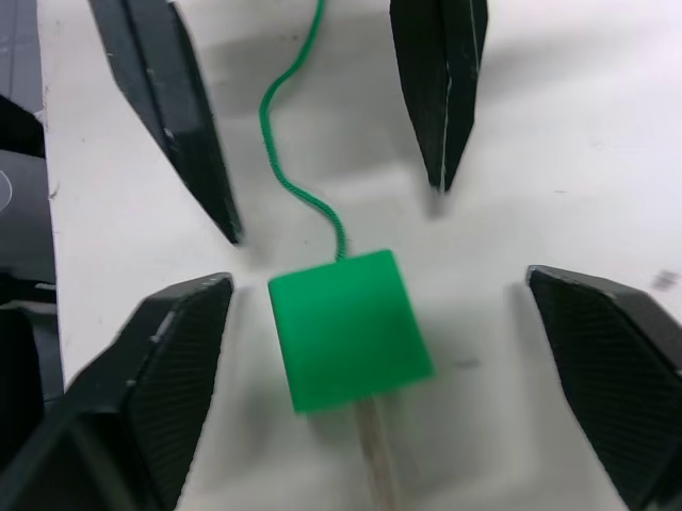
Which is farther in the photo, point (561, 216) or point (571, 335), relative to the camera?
point (561, 216)

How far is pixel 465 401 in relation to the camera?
10.2 centimetres

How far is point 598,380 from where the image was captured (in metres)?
0.076

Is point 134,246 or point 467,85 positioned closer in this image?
point 467,85

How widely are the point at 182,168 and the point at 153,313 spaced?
0.032 metres

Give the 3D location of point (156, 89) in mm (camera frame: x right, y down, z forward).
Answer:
(-36, -31, 80)

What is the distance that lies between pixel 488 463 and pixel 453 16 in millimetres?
100

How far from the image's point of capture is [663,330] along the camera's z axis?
65 millimetres

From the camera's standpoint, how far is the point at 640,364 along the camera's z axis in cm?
6.5

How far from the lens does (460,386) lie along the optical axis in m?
0.103

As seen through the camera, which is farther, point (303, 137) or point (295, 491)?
point (303, 137)

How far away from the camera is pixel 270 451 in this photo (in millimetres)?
97

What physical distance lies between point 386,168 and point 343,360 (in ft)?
0.212

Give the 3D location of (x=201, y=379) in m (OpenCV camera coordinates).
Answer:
(-0.027, 0.025, 0.081)

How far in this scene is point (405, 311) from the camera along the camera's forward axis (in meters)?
0.087

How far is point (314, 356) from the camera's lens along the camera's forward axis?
3.30 inches

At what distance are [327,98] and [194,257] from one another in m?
0.066

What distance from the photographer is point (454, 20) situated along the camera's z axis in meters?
0.087

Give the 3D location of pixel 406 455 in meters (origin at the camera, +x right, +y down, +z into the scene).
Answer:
(0.016, 0.048, 0.097)

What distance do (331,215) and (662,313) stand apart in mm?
79

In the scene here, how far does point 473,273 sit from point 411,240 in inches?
0.75
